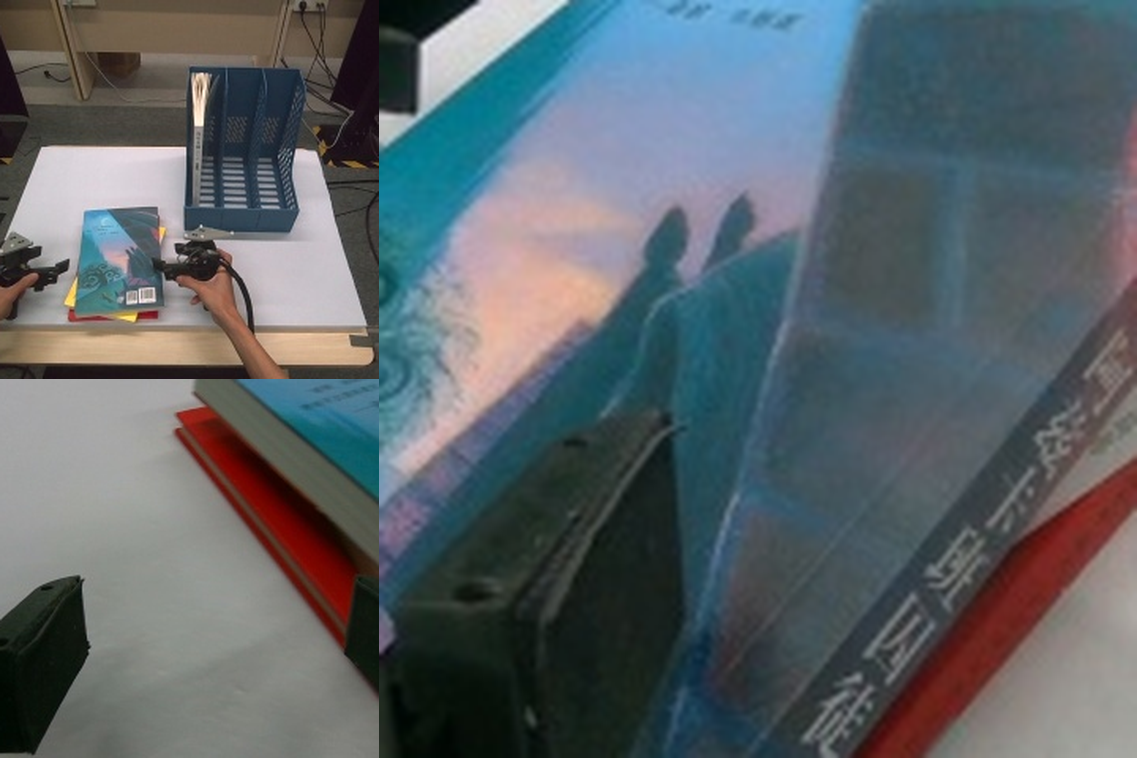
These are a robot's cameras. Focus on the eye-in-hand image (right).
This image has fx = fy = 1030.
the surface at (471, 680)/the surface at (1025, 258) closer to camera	surface at (471, 680)
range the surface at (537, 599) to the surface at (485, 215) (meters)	0.130
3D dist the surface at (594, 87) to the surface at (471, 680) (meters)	0.156
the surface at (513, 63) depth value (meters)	0.227
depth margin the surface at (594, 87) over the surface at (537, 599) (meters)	0.135
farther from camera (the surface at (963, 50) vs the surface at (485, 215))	surface at (485, 215)
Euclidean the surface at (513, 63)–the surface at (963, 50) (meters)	0.107
